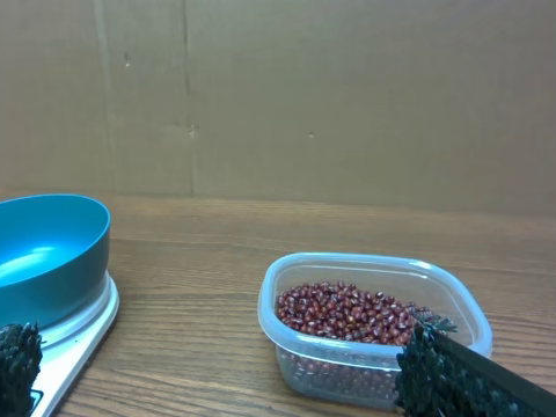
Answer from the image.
The distance from the camera to the blue bowl seen at <5, 266> is 0.386 m.
Measured sideways from the fingers, the position of the blue bowl seen at <5, 266> is 0.229 m to the left.
The forward distance from the fingertips along the approach axis to the white scale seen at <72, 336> is 0.174 m.
Laterally, the white scale lies away from the gripper tips by 0.133 m to the left.
